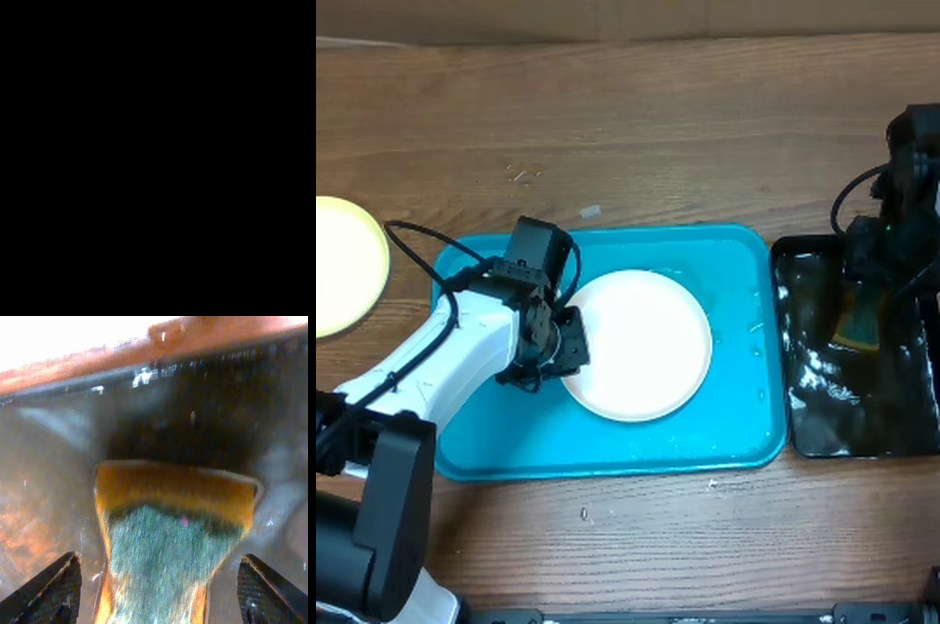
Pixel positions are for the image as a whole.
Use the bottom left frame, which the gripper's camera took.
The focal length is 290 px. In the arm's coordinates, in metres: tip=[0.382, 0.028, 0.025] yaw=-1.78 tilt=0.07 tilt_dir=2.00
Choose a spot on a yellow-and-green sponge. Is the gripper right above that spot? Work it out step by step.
Yellow-and-green sponge: at (174, 535)
Where the gripper would land: (157, 568)
Gap right in the image ≈ 0.006 m
Gap up in the image ≈ 0.012 m
Image right, in the arm's axes = (cos(yaw), sin(yaw)) = (cos(-1.78), sin(-1.78)) = (-0.208, -0.978)
Image up, in the arm's axes = (-sin(yaw), cos(yaw)) = (0.978, -0.208)
Move = gap right × image right + gap up × image up = 0.006 × (-0.208, -0.978) + 0.012 × (0.978, -0.208) = (0.010, -0.008) m
New position = tip + move = (0.382, 0.028) + (0.010, -0.008) = (0.392, 0.020) m
Distance to move = √(0.010² + (-0.008)²) = 0.013 m
Lined up (within 0.02 m)? 0.013 < 0.02, so yes
